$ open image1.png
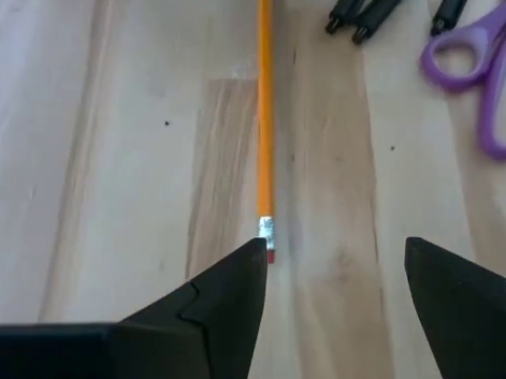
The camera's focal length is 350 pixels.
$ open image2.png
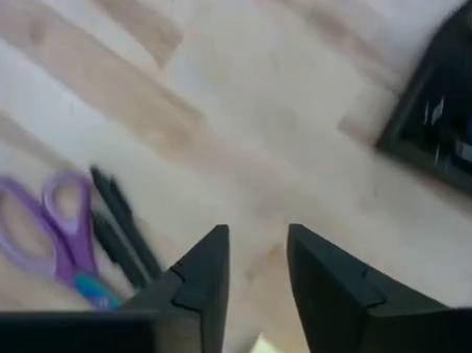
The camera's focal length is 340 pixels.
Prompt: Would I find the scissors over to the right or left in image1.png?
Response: right

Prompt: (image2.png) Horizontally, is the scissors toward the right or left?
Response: left

